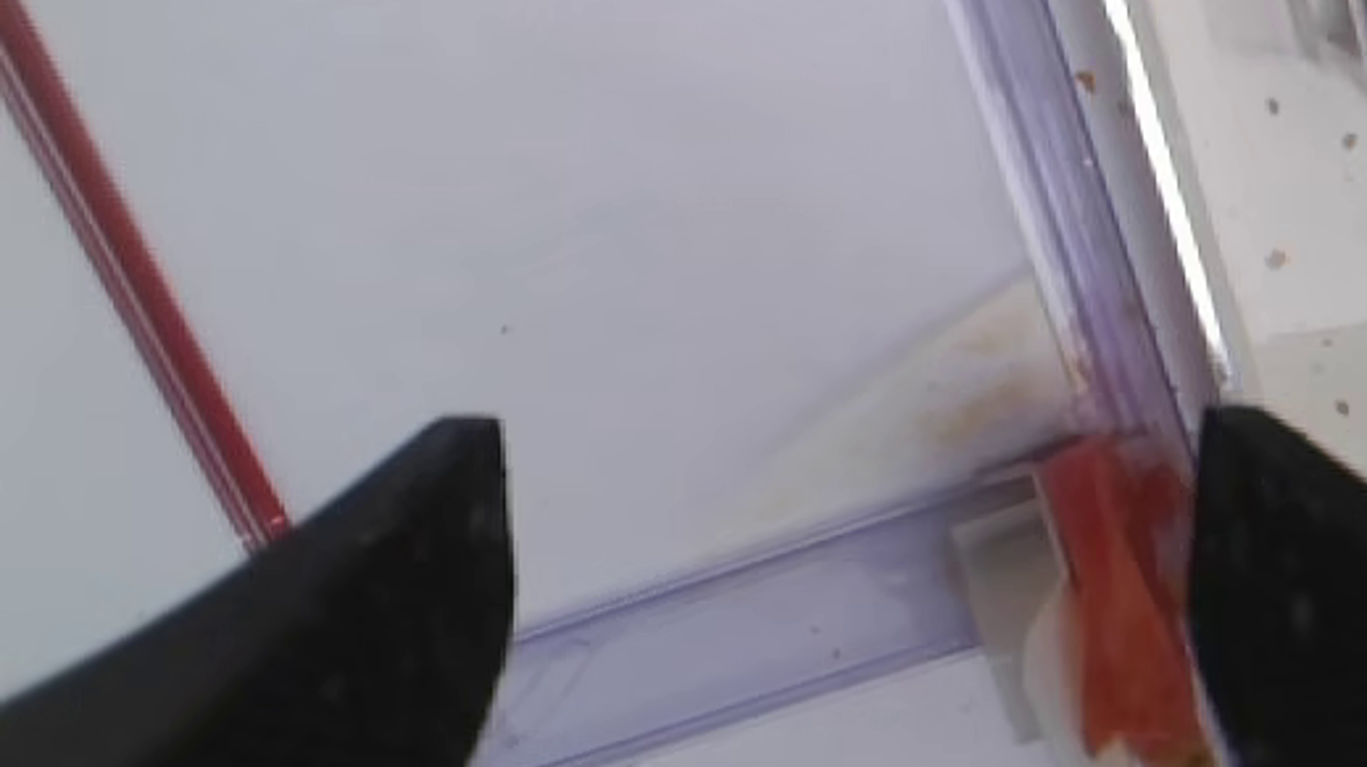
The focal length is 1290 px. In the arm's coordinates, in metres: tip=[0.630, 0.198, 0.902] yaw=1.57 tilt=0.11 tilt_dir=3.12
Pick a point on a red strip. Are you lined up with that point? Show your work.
Red strip: at (32, 88)
Where the gripper would land: (844, 188)
Offset right in the image ≈ -0.144 m
Offset up in the image ≈ 0.020 m
Image right, in the arm's axes = (cos(yaw), sin(yaw)) = (cos(1.57), sin(1.57)) = (0.001, 1.000)
Image up, in the arm's axes = (-sin(yaw), cos(yaw)) = (-1.000, 0.001)
Move = offset right · image right + offset up · image up = -0.144 · (0.001, 1.000) + 0.020 · (-1.000, 0.001) = (-0.020, -0.144) m
Goal = tip + move = (0.630, 0.198) + (-0.020, -0.144) = (0.610, 0.054) m
Length of the move = √((-0.020)² + (-0.144)²) = 0.145 m
Lined up (within 0.02 m)? 0.145 ≥ 0.02, so no
